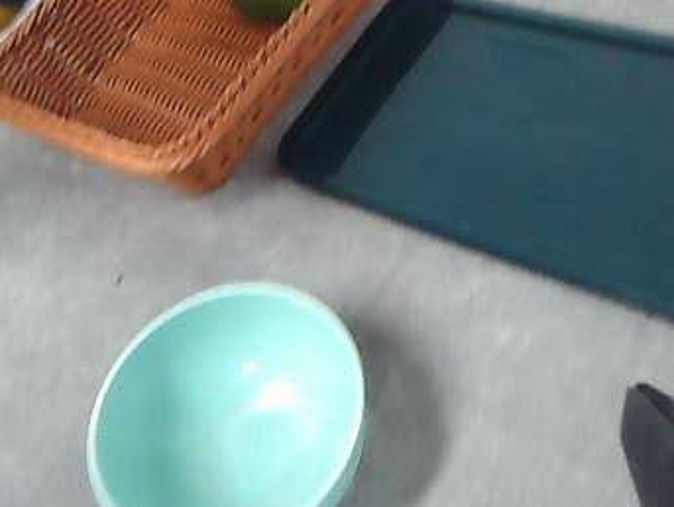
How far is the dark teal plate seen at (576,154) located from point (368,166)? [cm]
10.9
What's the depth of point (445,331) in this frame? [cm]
42.4
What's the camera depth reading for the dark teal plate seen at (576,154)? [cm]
45.7
